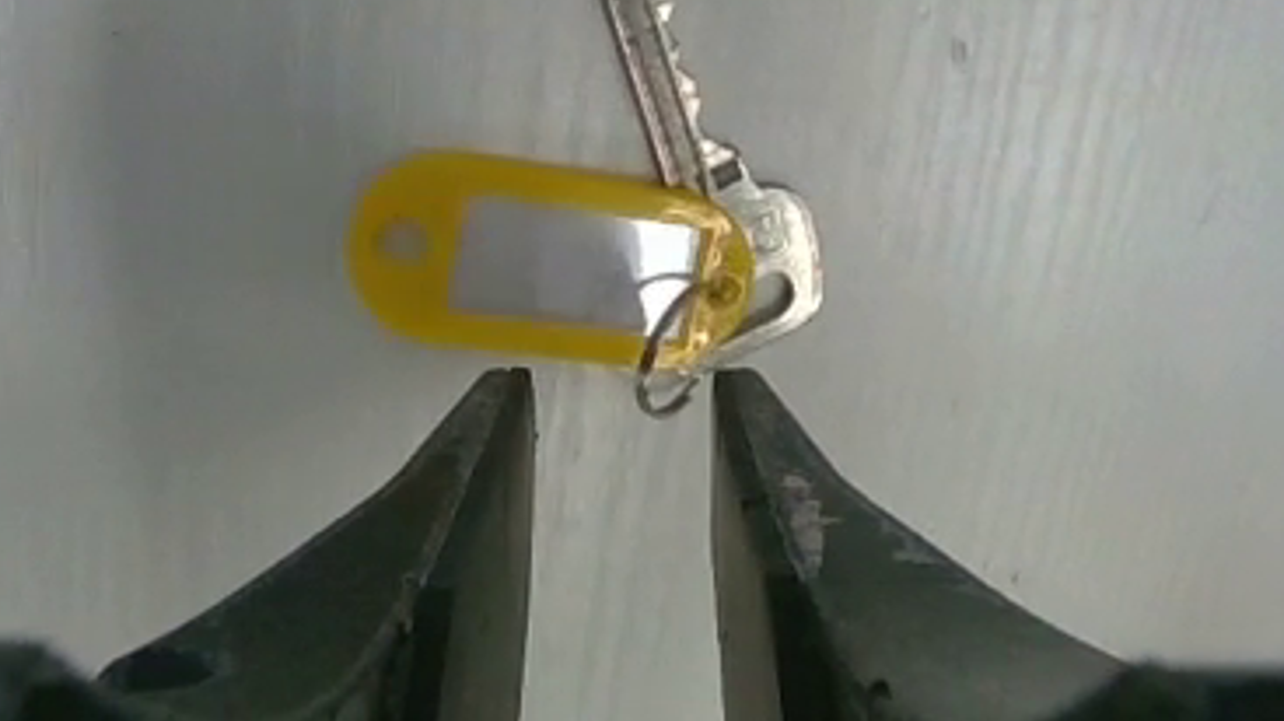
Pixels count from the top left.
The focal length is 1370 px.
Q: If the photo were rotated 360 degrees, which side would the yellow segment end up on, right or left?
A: Left.
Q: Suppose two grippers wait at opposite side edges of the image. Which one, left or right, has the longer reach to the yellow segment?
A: Right.
